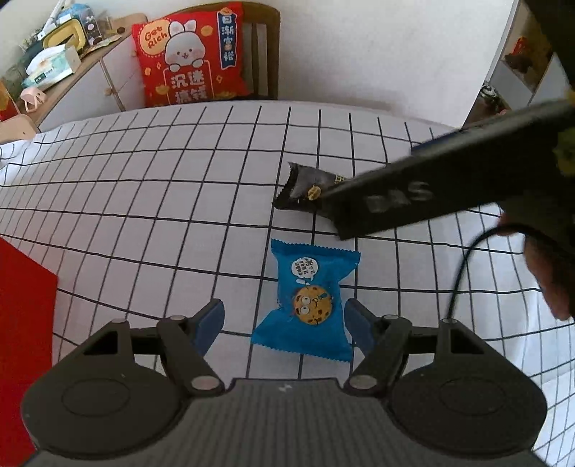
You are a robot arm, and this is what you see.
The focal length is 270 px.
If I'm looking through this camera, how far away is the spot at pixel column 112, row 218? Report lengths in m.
0.243

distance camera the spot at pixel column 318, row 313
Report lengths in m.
0.166

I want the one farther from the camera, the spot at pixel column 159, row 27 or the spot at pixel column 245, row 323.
spot at pixel column 159, row 27

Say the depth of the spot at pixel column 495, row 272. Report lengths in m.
0.210

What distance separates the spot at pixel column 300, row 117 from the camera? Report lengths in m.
0.305

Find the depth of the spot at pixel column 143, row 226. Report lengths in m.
0.238

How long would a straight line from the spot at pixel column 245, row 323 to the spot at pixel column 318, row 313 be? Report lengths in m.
0.062

